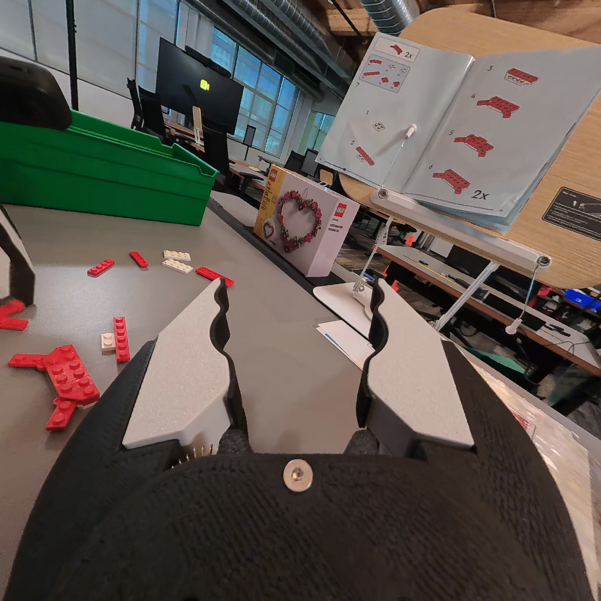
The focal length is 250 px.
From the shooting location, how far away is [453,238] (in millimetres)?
308

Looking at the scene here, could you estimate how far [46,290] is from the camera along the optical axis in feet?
0.706

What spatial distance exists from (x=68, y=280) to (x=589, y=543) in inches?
19.04

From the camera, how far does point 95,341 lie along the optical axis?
190 mm

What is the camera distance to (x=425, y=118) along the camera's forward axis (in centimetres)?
31.1

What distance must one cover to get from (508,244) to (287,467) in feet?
1.113

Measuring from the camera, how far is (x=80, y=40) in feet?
15.265

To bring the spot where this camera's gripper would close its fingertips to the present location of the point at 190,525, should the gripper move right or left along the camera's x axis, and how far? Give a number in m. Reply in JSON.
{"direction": "left", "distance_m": 0.019}

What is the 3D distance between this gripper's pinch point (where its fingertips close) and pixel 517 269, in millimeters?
293

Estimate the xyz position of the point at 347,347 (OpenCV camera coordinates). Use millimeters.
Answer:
(56, 56, 304)

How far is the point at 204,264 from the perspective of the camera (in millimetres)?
352

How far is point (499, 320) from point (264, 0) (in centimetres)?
567.1

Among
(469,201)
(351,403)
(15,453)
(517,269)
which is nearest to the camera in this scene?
(15,453)

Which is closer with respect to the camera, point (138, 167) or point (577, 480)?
point (577, 480)

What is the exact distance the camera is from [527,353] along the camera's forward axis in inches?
47.85

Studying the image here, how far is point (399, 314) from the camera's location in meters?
0.102

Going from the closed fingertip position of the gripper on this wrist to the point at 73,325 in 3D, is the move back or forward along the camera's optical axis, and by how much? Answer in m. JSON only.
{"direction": "forward", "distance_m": 0.042}

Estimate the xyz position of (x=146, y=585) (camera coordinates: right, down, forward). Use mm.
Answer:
(-23, 43, 38)

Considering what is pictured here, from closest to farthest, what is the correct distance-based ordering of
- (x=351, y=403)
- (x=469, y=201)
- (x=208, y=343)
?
(x=208, y=343), (x=351, y=403), (x=469, y=201)

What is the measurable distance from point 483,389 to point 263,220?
19.83 inches

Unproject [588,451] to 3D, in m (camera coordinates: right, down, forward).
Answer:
(0.343, 0.179, 0.299)

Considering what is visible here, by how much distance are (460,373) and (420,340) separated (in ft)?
0.054

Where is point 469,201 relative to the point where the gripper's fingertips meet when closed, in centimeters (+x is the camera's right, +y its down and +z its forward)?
(17.7, -9.1, 11.1)

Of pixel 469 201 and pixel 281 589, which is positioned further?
pixel 469 201

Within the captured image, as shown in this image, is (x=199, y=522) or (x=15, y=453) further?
(x=15, y=453)

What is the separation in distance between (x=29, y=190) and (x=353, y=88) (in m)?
0.425

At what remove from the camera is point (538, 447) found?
270mm
